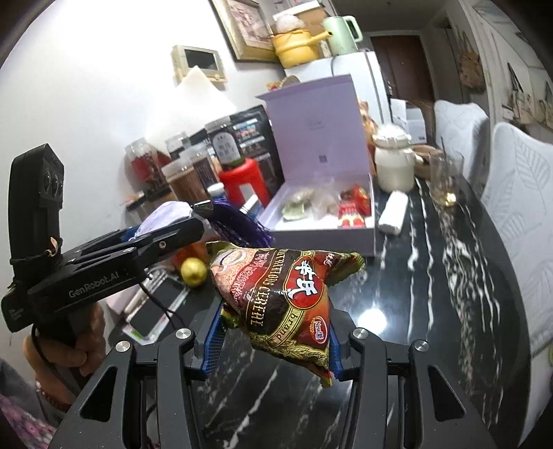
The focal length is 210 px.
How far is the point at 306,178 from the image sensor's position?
0.520 meters

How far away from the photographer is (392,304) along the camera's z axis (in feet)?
0.800

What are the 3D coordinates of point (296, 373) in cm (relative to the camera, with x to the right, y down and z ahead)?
(2.9, 16.5, 21.5)

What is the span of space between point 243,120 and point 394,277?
493 millimetres

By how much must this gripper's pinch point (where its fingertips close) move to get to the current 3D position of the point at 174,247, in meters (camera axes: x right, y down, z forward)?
(-0.072, -0.028, 0.014)

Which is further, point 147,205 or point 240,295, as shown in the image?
point 147,205

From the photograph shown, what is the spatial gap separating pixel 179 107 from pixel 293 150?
358mm

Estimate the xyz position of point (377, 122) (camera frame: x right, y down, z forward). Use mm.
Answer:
(549, -589, 889)

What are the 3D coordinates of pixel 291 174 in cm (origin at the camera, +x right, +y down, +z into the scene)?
(5.0, -15.8, 53.1)

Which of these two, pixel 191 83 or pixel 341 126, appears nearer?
pixel 341 126

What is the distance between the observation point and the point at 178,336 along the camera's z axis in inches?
2.91

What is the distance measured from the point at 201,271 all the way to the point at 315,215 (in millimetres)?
272

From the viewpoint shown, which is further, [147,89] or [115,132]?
[147,89]

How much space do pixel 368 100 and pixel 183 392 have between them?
120.3 cm

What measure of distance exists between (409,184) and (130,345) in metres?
0.537

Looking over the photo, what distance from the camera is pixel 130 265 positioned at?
91 millimetres

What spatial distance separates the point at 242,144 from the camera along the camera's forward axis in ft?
1.665

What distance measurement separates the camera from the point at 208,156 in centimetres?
39.9

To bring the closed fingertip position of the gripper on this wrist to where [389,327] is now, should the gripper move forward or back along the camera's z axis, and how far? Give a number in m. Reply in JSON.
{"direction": "forward", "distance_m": 0.091}

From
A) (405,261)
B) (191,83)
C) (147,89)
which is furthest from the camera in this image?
(191,83)

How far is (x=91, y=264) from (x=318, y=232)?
31.1 cm

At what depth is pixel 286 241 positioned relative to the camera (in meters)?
0.378

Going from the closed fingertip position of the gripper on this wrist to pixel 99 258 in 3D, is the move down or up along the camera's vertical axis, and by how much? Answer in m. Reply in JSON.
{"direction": "up", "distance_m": 0.025}

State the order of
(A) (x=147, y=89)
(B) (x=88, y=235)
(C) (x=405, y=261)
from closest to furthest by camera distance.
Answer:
1. (C) (x=405, y=261)
2. (B) (x=88, y=235)
3. (A) (x=147, y=89)

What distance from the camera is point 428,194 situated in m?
0.403

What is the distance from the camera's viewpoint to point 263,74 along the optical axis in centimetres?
87.7

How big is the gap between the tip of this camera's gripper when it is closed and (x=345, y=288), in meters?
0.203
